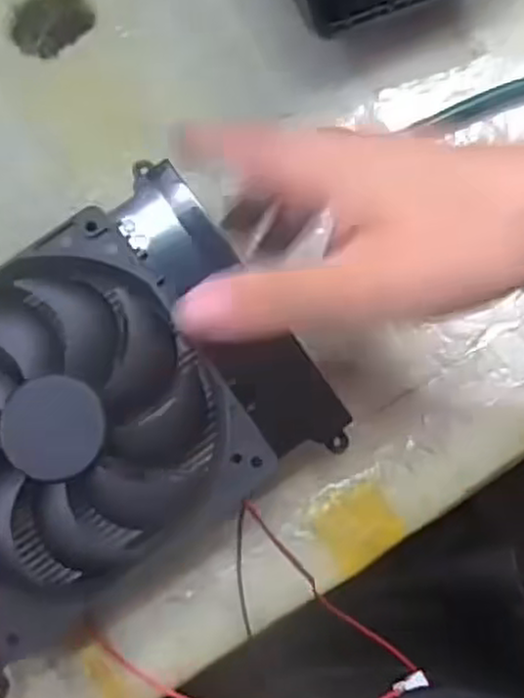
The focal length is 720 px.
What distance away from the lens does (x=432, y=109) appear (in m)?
0.373

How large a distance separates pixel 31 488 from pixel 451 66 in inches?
11.84

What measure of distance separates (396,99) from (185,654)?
29.1 centimetres

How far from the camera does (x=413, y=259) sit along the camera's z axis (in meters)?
0.219

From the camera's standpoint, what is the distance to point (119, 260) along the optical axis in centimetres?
26.6

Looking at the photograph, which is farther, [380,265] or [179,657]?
[179,657]

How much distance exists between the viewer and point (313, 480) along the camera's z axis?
34.4cm

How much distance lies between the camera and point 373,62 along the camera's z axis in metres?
0.389

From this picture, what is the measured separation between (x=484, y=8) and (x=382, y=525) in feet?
0.918

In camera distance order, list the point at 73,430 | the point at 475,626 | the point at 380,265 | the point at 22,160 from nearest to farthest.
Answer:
1. the point at 380,265
2. the point at 73,430
3. the point at 22,160
4. the point at 475,626

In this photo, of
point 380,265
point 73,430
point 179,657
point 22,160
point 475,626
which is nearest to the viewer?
point 380,265

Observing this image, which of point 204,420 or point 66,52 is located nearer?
point 204,420

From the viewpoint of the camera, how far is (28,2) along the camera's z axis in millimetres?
385

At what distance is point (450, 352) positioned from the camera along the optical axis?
1.169 ft

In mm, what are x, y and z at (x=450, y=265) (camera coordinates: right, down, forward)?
(56, -25, 216)

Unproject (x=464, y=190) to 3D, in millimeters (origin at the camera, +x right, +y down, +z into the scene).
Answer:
(60, -47, 215)

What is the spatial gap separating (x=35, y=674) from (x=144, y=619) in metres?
0.054

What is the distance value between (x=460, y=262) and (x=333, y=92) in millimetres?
201

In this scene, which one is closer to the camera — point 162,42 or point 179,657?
point 179,657

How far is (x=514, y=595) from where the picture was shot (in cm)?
47.4

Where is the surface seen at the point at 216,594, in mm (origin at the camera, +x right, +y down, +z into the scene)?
(-21, 110, 327)

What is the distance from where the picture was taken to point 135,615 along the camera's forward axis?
0.328 metres

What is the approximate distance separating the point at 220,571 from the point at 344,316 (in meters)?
0.158
